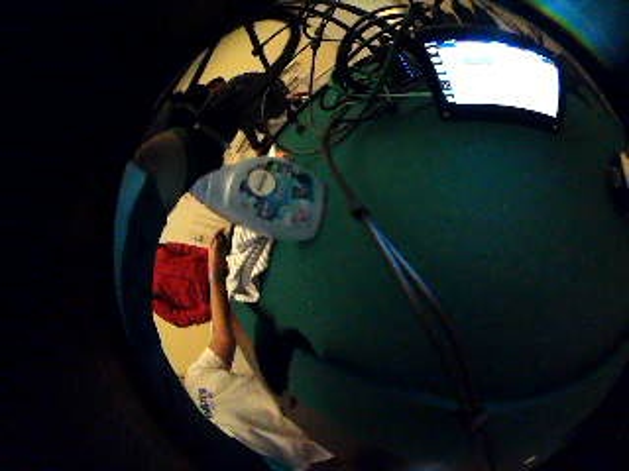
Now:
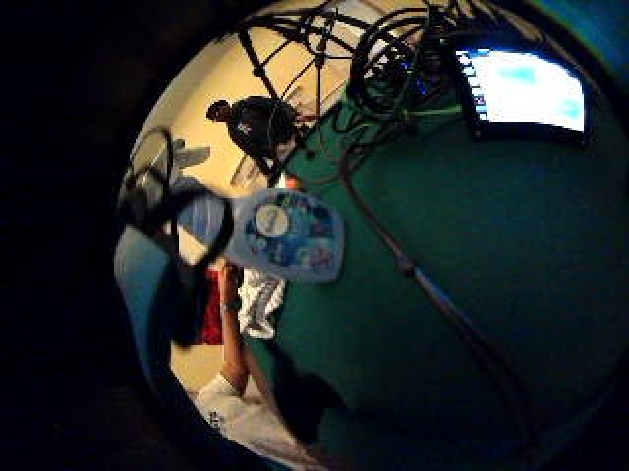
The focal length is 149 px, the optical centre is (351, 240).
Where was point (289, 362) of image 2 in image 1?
[272, 320]
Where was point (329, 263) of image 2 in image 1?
[308, 221]
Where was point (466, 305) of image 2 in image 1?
[419, 257]
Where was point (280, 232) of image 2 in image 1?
[267, 192]
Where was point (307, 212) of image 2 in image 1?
[292, 177]
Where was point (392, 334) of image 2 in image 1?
[356, 283]
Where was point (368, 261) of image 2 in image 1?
[341, 221]
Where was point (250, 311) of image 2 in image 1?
[237, 275]
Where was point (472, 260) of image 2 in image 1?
[427, 219]
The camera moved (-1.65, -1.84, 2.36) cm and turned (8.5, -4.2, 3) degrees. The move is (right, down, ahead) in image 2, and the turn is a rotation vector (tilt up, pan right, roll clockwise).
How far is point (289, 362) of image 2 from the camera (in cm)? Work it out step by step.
In image 1: (272, 320)
Lens distortion: too large to triangulate
Estimated depth ≈ 19.0 cm
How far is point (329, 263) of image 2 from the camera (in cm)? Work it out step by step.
In image 1: (308, 221)
Lens distortion: small
With the camera's turn undone = (308, 221) rotated by (-8.5, 4.2, -3) degrees = (320, 245)
Shift in y = 245 − 263 = -18 px
Pixels from centre = 245 − 240 = 5 px
Depth = (focal length × move down − pixels from centre × move ahead) ÷ shift = (149 × (-1.84) − 5 × 2.36) ÷ (-18) = (-274.16 − 11.8) ÷ (-18) = -285.96 ÷ (-18) = 15.9 cm
